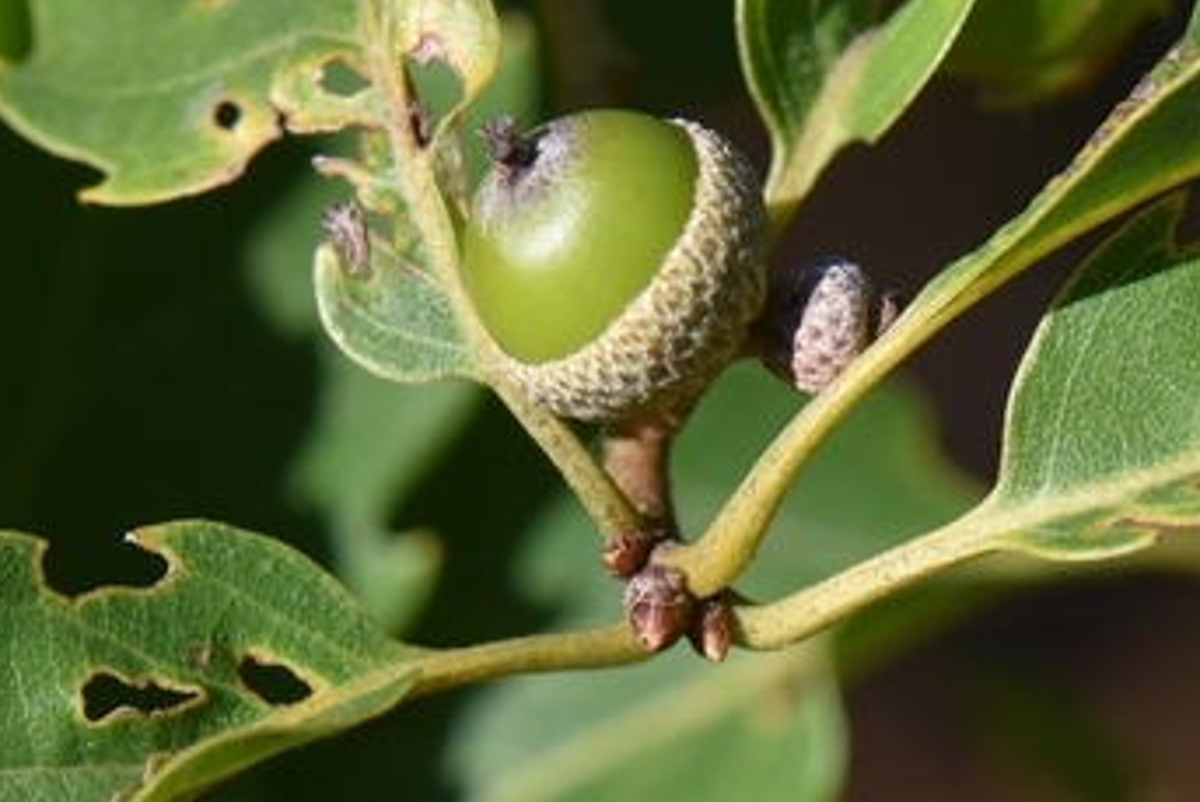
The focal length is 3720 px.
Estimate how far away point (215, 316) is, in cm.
24.5
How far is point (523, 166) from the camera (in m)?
0.18
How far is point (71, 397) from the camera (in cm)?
24.2
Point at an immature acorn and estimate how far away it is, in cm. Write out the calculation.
Position in the image: (613, 260)
Edge pixels: (596, 110), (634, 415)
Apparent size = √((634 - 596)² + (415 - 110)²) = 307 px
Physical size ≈ 1.5 cm
Depth = focal length × physical size / apparent size = 3720 × 1.5 / 307 = 18.2 cm
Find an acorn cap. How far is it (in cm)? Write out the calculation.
Position in the image: (673, 306)
Edge pixels: (586, 418), (760, 183)
Apparent size = √((760 - 586)² + (418 - 183)²) = 292 px
Physical size ≈ 1.4 cm
Depth = focal length × physical size / apparent size = 3720 × 1.4 / 292 = 17.8 cm
